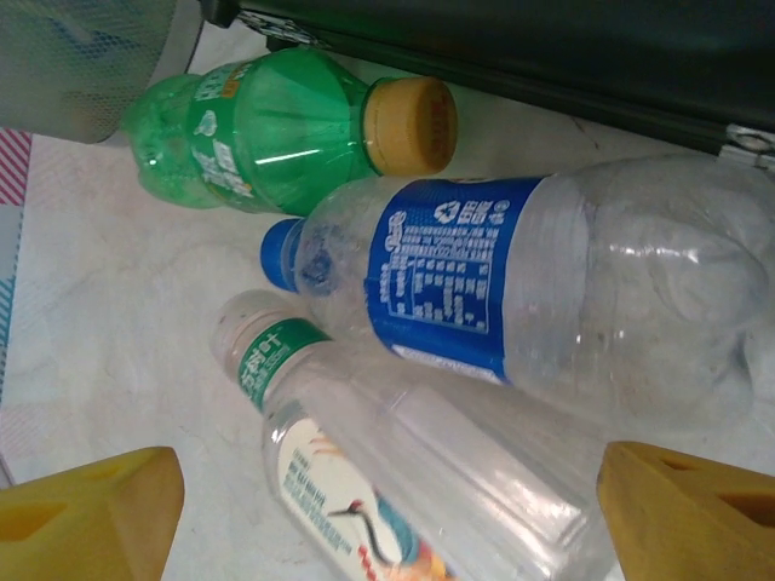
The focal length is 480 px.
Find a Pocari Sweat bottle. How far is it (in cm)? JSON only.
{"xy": [603, 289], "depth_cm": 10.0}
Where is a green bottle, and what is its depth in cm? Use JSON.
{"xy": [264, 133], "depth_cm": 16.5}
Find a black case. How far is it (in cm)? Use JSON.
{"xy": [673, 72], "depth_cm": 8.7}
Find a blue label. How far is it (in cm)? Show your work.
Location: (434, 283)
Endpoints: (429, 363), (461, 182)
Apparent size = sqrt((461 - 429)^2 + (363 - 182)^2) = 184 px
True size: about 5.0 cm
Depth = focal length * true size / apparent size = 480 * 5.0 / 184 = 13.0 cm
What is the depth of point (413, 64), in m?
0.152
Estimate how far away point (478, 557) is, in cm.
10.8
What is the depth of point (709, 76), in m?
0.083
